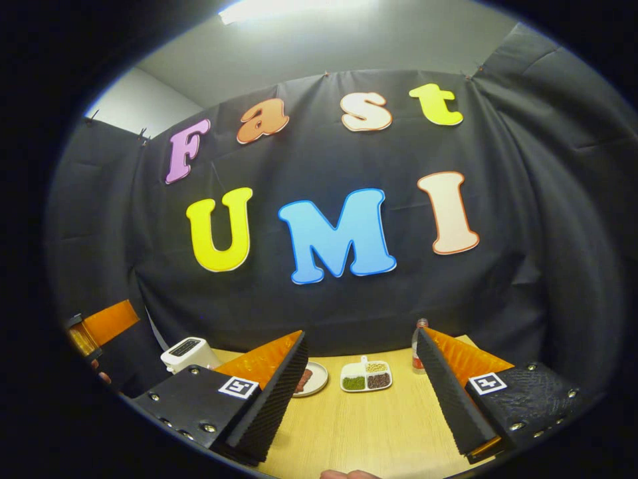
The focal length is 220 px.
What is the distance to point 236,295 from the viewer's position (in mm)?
740

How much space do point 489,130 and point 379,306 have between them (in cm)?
96.3

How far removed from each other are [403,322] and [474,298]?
275 mm

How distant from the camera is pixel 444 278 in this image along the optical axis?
0.60 metres

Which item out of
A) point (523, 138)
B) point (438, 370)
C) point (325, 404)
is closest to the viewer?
point (438, 370)

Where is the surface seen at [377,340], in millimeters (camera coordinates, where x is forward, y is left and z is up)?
(653, -190, -404)

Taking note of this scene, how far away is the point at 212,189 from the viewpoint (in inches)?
29.86

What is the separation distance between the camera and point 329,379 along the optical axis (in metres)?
0.54

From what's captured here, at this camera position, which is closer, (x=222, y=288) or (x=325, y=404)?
(x=325, y=404)

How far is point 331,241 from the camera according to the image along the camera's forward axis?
67.9 centimetres

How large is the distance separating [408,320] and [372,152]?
67.7 centimetres

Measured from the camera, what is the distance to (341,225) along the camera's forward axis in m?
0.68

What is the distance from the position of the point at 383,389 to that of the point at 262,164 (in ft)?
3.03

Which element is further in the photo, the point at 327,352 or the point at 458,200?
the point at 327,352

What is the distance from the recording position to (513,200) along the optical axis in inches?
21.16

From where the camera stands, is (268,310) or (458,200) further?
(268,310)

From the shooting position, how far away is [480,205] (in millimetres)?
582

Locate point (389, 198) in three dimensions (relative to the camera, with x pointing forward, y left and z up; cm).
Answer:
(65.8, -22.8, 15.4)

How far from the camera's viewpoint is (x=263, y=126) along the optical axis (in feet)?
2.43

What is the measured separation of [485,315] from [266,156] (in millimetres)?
1058

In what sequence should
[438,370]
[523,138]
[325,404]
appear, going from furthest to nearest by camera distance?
[523,138]
[325,404]
[438,370]

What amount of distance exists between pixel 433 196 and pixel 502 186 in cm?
31.8

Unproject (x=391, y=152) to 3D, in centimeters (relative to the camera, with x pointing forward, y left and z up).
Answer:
(66.6, -24.2, 35.3)
